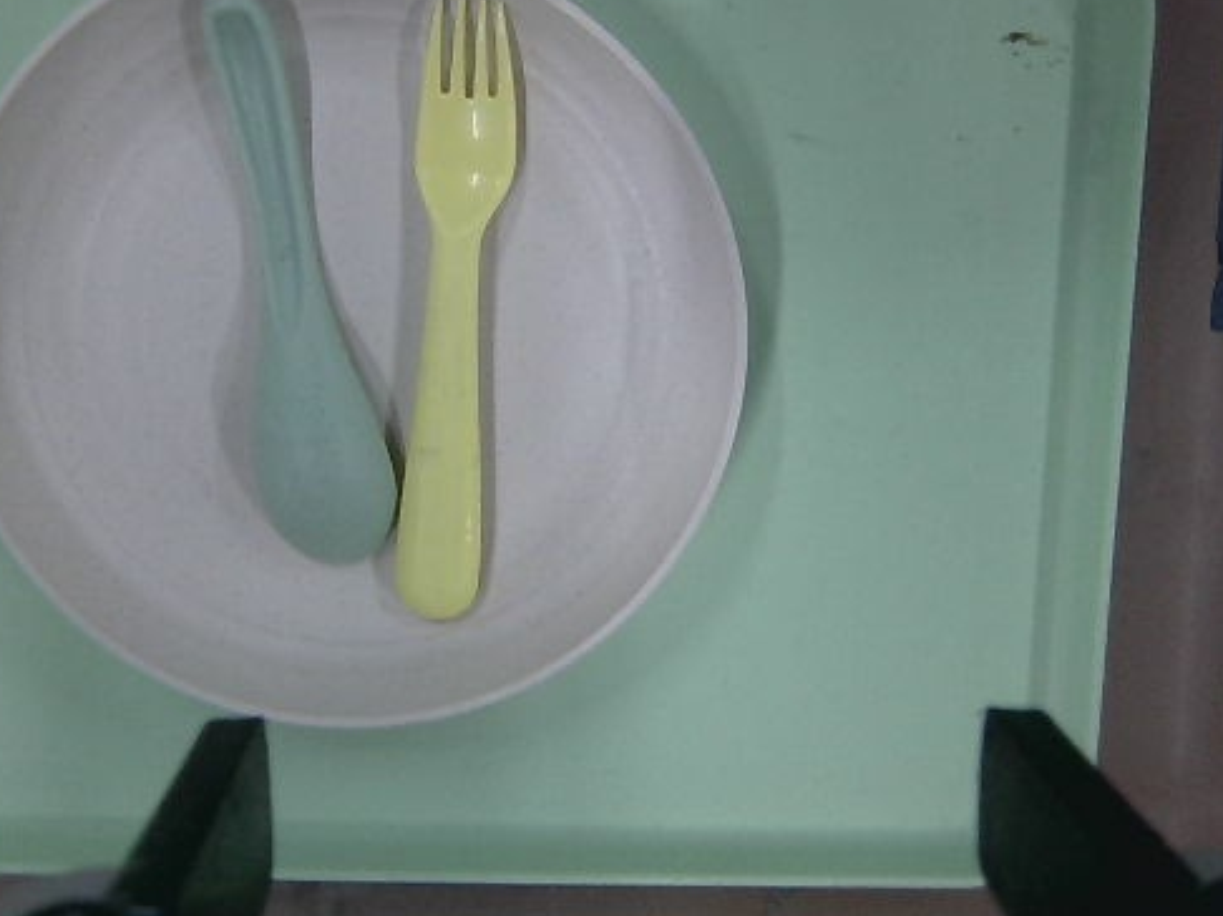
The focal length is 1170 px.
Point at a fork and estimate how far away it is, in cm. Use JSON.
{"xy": [466, 122], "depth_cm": 28.7}
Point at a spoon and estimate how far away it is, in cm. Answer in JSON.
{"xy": [328, 484], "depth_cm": 30.5}
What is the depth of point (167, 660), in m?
0.310
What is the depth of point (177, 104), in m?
0.292
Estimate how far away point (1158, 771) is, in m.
0.323
